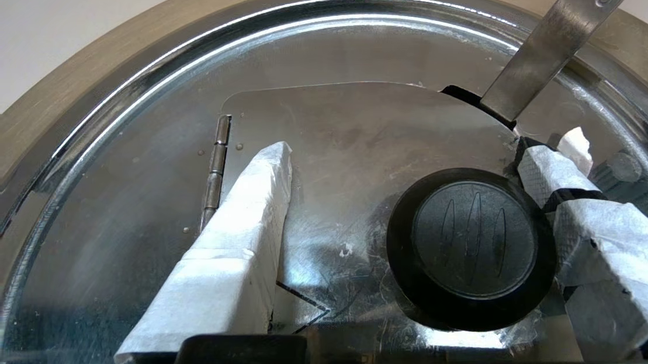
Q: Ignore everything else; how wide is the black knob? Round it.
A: For the black knob, the width is 4 cm.
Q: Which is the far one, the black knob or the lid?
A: Between the lid and the black knob, the one that lies farther from the camera is the lid.
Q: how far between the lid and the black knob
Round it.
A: The distance separating the lid and the black knob is roughly 6 cm.
